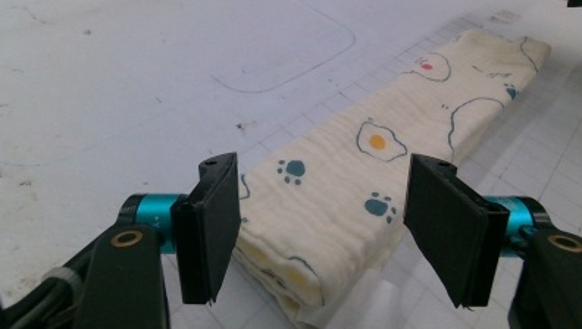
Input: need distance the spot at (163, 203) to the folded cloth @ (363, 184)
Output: 0.102 m
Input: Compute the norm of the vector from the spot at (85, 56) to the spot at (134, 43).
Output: 0.036 m
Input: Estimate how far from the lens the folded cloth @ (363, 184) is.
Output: 0.155 m
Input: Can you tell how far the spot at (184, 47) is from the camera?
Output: 0.249 m
